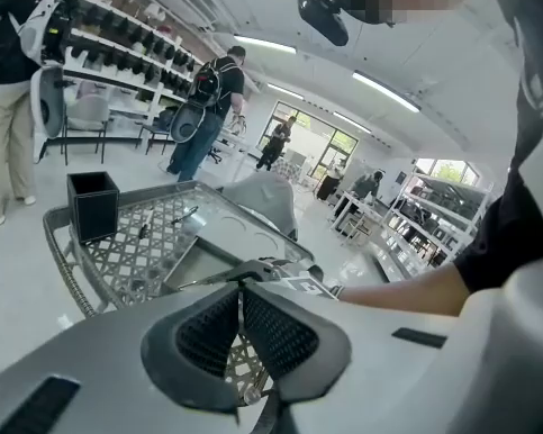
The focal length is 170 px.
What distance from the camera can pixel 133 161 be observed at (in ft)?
5.65

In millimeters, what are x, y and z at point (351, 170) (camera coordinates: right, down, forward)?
(2565, -1424, 5175)

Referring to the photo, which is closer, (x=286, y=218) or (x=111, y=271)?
(x=111, y=271)

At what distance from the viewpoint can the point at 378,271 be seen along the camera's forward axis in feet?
9.31

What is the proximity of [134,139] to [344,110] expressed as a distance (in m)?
4.96

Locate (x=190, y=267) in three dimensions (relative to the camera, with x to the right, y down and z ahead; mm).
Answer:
(-169, 111, 333)

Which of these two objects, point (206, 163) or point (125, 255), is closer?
point (125, 255)

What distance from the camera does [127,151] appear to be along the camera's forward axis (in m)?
1.84

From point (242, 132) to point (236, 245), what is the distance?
16.154 feet

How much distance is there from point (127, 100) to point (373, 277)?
4627mm

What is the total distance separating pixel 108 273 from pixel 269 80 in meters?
5.50

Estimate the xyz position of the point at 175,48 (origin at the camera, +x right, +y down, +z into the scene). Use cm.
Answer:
(-137.2, -261.4, 162.0)

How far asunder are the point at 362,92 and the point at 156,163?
4.23 metres

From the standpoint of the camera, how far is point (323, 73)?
2931 millimetres

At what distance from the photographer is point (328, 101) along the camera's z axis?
385.3 centimetres

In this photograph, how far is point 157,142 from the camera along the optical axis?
2.67 m

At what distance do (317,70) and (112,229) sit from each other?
170.29 inches

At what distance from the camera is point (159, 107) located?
2133 millimetres

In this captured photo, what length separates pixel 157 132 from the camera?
77.68 inches

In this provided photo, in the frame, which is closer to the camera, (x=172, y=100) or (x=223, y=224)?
(x=223, y=224)

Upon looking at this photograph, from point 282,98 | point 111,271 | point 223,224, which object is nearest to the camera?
point 111,271

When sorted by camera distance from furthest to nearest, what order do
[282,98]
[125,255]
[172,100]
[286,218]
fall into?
[282,98], [172,100], [286,218], [125,255]

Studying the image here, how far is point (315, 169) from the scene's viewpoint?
5.11 metres
